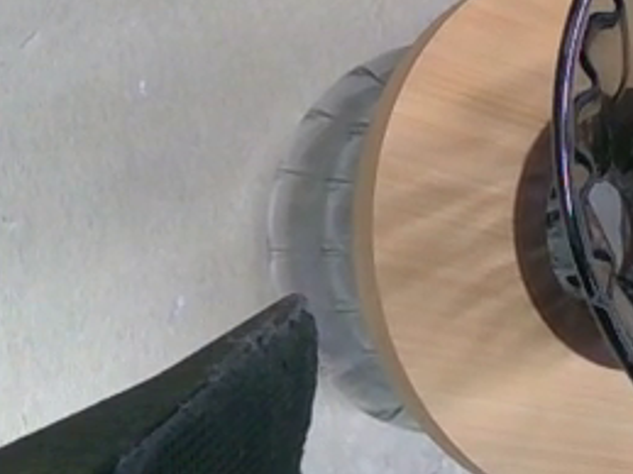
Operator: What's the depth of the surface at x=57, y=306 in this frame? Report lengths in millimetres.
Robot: 284 millimetres from the camera.
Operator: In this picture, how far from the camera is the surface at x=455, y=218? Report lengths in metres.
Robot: Close to 0.204 metres.
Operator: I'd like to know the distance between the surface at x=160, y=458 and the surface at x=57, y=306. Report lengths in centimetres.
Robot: The distance is about 19.5 centimetres.
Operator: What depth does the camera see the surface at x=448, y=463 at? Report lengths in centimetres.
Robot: Depth: 31.6 centimetres.
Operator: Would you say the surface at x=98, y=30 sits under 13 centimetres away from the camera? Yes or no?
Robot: No.
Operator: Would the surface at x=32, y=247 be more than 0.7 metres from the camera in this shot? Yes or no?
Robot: No.
